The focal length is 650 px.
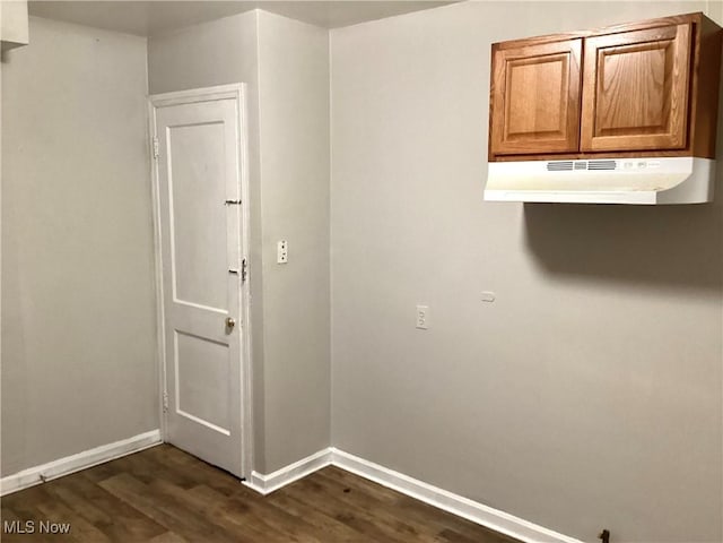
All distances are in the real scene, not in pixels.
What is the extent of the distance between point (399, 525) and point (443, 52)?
2.29 meters

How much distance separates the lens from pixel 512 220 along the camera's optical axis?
292cm

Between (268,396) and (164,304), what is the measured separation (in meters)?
0.99

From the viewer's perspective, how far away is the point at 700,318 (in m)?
2.44

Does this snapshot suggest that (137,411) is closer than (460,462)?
No

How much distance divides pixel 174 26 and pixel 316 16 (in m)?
0.83

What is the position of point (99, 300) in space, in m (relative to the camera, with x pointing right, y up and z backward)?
(-1.52, -0.17, -3.75)

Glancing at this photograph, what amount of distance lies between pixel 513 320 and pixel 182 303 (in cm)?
198

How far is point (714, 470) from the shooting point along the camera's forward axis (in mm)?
2479

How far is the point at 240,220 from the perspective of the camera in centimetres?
343

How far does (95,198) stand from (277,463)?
5.91 feet

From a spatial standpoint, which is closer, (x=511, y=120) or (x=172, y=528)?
(x=511, y=120)

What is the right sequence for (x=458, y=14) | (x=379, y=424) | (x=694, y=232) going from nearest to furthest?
(x=694, y=232) < (x=458, y=14) < (x=379, y=424)

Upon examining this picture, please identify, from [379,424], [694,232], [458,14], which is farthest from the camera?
[379,424]

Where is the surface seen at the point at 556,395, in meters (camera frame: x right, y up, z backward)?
(0.87, -0.55, -2.87)

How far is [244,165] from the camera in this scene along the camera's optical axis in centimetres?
336

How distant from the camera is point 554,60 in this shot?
2365 millimetres

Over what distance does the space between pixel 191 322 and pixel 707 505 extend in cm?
275

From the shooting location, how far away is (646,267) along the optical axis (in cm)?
255

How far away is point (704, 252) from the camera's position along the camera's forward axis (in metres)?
2.41

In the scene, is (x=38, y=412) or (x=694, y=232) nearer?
(x=694, y=232)

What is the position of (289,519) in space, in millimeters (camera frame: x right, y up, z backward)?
(-356, -1231, -3207)

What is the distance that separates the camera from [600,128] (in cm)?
228
